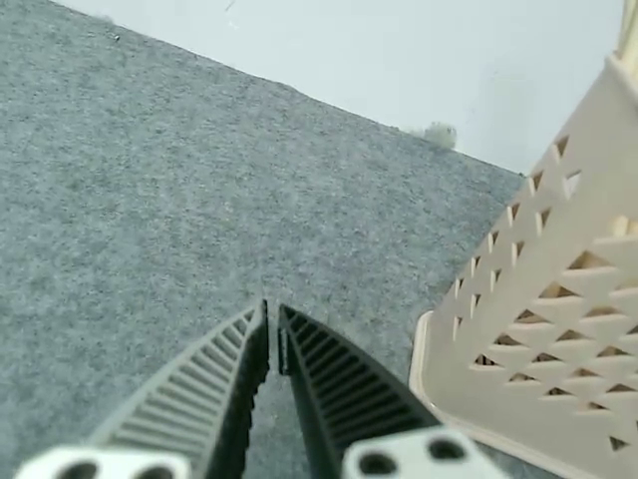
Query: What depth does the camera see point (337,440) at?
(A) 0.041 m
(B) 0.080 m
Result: B
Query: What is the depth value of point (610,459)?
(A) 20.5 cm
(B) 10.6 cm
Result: A
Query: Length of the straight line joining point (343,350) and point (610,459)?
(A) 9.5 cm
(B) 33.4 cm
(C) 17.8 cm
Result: C
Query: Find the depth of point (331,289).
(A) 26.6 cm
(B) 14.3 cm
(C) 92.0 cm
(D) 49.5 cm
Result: A
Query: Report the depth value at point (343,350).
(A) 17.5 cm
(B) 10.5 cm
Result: B
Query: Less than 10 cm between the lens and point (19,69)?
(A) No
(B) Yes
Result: A
